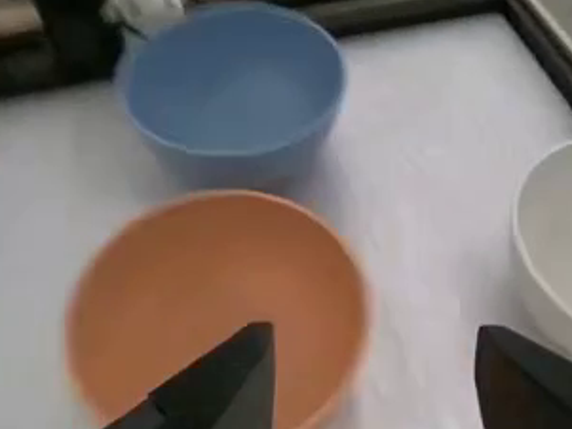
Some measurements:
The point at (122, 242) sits 14 in from the camera.
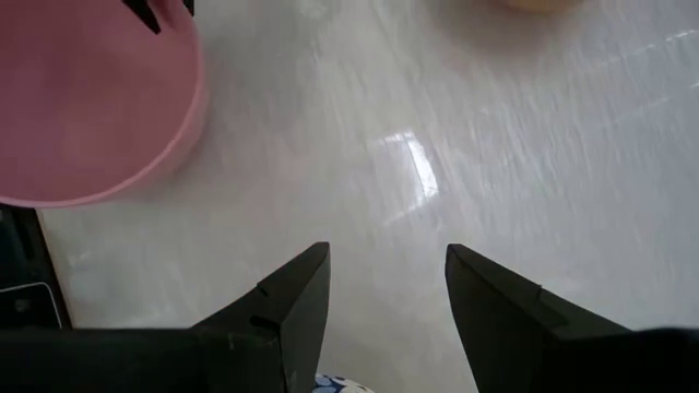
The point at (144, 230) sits 10 in from the camera.
